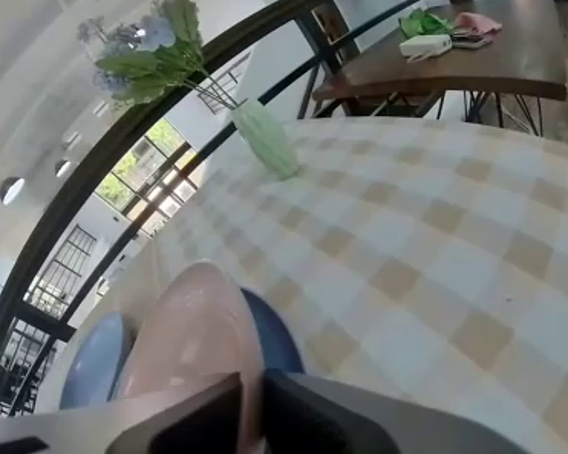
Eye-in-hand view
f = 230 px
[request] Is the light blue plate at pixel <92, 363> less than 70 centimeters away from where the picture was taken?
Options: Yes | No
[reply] Yes
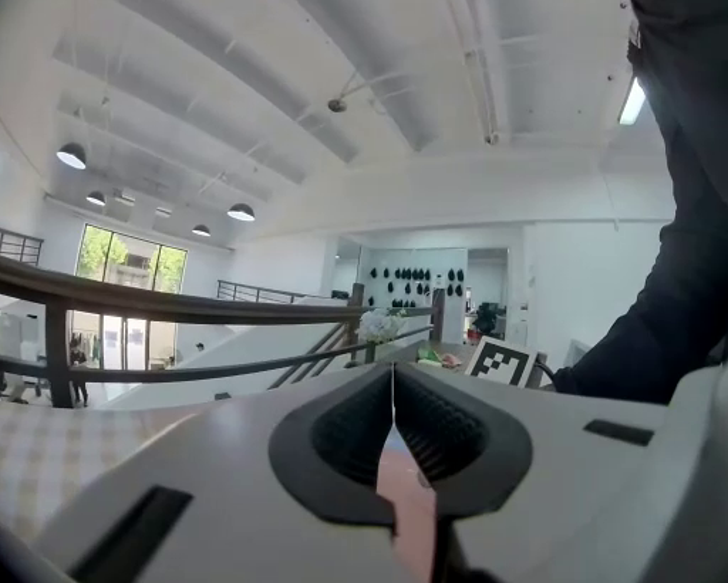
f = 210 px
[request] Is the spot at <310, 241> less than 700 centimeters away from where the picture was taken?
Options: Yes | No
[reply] Yes
